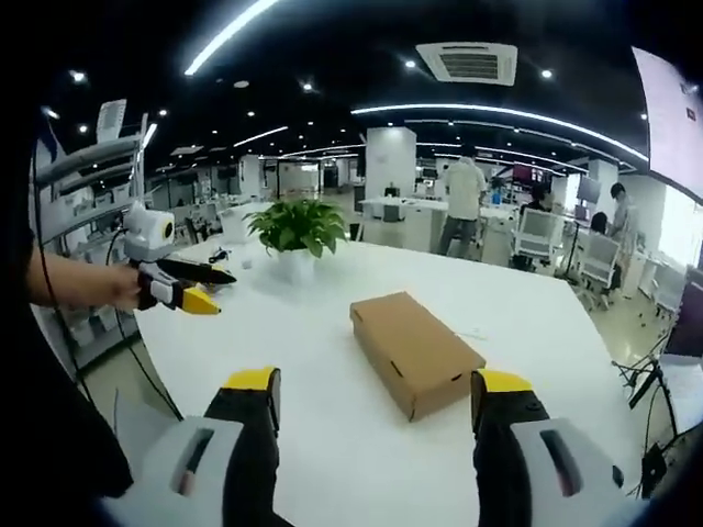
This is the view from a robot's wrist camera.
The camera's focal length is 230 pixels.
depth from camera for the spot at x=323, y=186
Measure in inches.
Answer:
228.3 inches
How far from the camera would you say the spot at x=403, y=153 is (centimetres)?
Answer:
491.6 centimetres
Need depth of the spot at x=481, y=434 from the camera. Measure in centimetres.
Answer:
6.2 centimetres
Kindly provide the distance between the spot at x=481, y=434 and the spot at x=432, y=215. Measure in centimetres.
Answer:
323.1 centimetres
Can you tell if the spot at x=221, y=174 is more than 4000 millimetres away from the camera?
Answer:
Yes
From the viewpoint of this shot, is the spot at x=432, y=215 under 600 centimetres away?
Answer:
Yes
